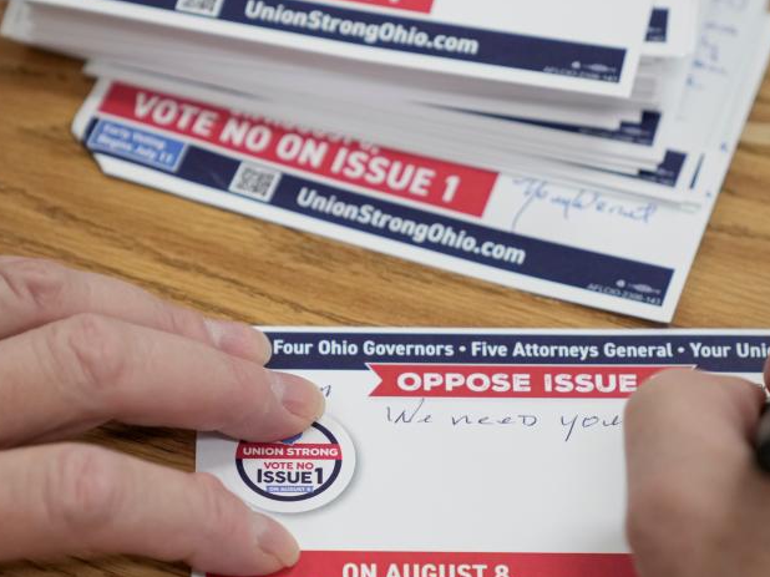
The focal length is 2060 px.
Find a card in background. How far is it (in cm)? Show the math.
Location: (414, 196)
Opposite edges: (74, 128), (699, 246)
Apparent size = √((699 - 74)² + (246 - 128)²) = 636 px
Physical size ≈ 14.8 cm
Depth = focal length × physical size / apparent size = 2060 × 14.8 / 636 = 47.9 cm
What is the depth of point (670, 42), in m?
0.474
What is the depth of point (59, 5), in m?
0.493
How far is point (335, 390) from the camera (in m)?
0.443
